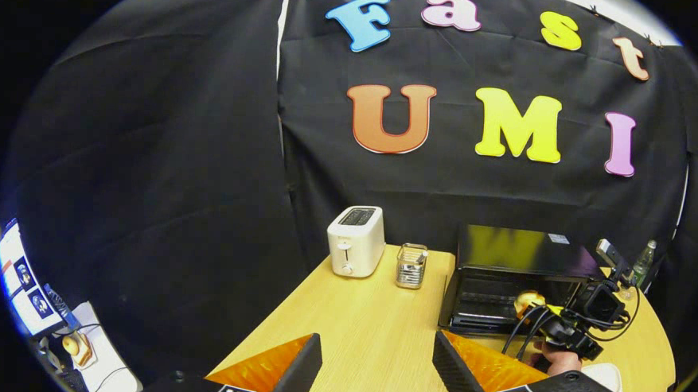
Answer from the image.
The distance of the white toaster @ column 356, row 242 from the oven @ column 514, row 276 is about 365 mm.
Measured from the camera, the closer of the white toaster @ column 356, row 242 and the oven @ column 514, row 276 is the oven.
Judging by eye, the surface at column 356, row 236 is 590 mm from the camera.
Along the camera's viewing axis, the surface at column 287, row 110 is 844 mm out.
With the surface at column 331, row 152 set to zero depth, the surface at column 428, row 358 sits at -512 mm.
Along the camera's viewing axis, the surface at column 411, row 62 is 779 mm out.
